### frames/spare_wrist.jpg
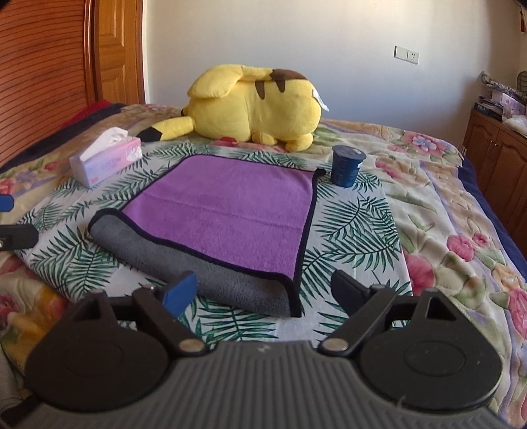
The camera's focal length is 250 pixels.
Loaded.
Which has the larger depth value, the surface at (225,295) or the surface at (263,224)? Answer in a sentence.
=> As for the surface at (225,295) and the surface at (263,224), the farther away is the surface at (263,224).
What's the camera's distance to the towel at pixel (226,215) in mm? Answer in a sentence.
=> From where the picture was taken, the towel at pixel (226,215) is about 356 millimetres away.
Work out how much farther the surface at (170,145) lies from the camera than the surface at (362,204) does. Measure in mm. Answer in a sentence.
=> With the surface at (362,204) set to zero depth, the surface at (170,145) sits at 164 millimetres.
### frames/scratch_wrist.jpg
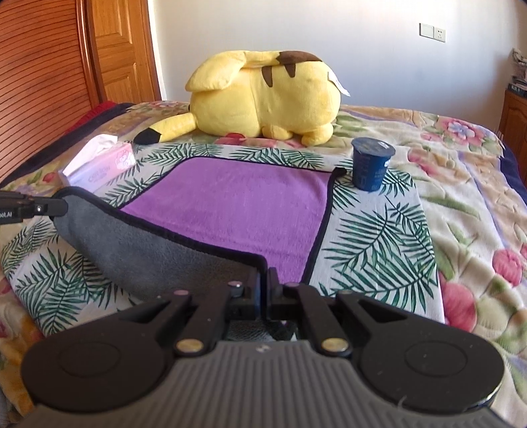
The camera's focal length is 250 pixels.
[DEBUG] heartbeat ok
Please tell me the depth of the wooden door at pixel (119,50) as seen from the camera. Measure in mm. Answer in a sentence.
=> As far as I can tell, the wooden door at pixel (119,50) is 1190 millimetres from the camera.
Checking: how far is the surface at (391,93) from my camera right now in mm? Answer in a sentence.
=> The estimated depth of the surface at (391,93) from the camera is 1233 millimetres.
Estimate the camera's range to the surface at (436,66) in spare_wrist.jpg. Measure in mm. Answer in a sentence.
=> Relative to the camera, the surface at (436,66) in spare_wrist.jpg sits at a depth of 1077 millimetres.
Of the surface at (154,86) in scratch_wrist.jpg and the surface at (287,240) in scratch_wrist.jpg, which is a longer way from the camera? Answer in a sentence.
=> Seen from the camera, of the surface at (154,86) in scratch_wrist.jpg and the surface at (287,240) in scratch_wrist.jpg the further one is the surface at (154,86) in scratch_wrist.jpg.
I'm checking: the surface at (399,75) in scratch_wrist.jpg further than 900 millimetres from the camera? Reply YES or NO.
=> YES
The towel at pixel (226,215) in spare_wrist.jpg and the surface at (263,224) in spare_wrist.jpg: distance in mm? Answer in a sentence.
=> A string stretched from the towel at pixel (226,215) in spare_wrist.jpg to the surface at (263,224) in spare_wrist.jpg would measure 57 millimetres.
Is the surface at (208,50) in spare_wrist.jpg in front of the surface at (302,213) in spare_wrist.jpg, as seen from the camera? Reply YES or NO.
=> NO
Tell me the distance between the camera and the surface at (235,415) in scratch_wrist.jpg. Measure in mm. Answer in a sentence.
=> The surface at (235,415) in scratch_wrist.jpg has a depth from the camera of 35 millimetres.
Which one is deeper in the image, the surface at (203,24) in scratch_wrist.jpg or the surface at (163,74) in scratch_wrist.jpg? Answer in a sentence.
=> Of the surface at (163,74) in scratch_wrist.jpg and the surface at (203,24) in scratch_wrist.jpg, the more remote from the camera is the surface at (163,74) in scratch_wrist.jpg.
